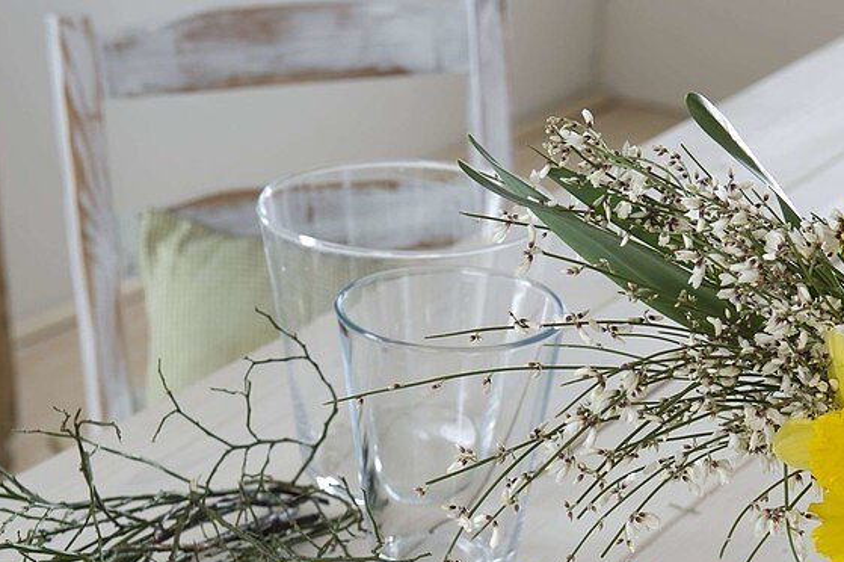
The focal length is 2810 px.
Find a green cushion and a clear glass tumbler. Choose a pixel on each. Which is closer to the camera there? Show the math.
Green cushion: pixel (200, 298), depth ~ 213.9 cm
Clear glass tumbler: pixel (446, 417), depth ~ 136.2 cm
Comparison: 136.2 < 213.9
Answer: clear glass tumbler
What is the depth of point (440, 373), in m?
1.33
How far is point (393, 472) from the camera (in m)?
1.37
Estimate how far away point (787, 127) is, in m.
2.02
